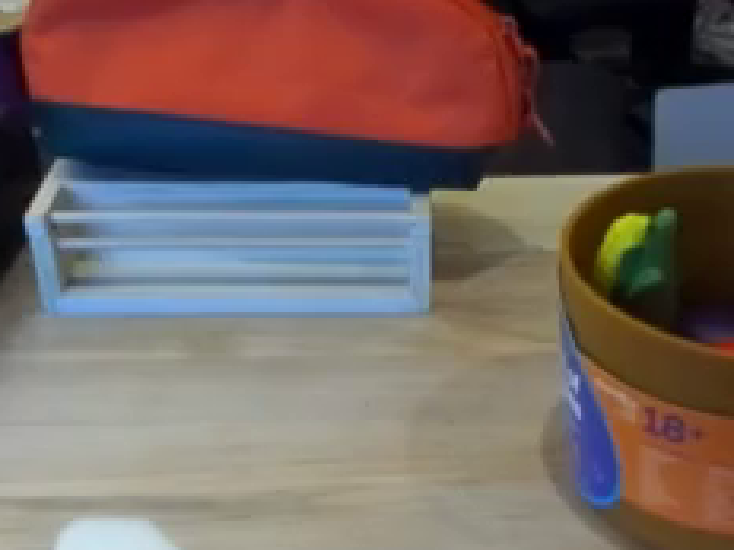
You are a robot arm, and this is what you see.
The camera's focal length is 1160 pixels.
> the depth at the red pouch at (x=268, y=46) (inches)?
approximately 20.9 inches
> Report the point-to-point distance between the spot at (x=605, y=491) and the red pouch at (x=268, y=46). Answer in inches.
approximately 10.0 inches
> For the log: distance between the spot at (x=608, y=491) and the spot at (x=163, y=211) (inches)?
approximately 10.1 inches
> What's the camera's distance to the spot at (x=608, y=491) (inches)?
approximately 15.9 inches
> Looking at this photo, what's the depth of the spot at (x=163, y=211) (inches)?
approximately 21.7 inches
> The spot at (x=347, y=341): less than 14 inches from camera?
no
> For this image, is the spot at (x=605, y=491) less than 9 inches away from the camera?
no
